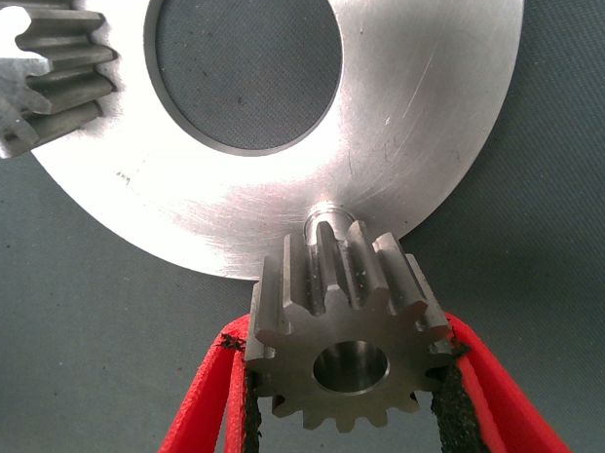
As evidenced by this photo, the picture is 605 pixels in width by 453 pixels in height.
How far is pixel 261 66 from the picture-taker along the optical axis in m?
0.103

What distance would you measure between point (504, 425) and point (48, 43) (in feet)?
0.384

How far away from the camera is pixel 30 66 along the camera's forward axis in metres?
0.074

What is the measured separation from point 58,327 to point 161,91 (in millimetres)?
110

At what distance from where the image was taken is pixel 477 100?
99 mm

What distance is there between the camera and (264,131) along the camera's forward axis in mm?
110

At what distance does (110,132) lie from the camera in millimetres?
106

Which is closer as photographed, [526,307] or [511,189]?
[511,189]

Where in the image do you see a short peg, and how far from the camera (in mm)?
[325, 222], 93 mm

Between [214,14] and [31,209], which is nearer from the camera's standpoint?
[214,14]

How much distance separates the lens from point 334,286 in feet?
0.222

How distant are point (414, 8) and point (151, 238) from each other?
0.100m

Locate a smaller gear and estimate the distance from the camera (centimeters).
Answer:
(349, 335), 7.2 centimeters

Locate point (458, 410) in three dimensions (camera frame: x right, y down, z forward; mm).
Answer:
(30, 35, 71)

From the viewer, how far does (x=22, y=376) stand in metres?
0.166

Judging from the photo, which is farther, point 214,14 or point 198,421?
point 214,14

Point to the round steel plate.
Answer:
(422, 111)

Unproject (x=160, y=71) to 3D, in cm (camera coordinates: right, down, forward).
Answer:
(-3.9, -4.3, 10.4)

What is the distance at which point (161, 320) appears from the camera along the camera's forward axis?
148 millimetres
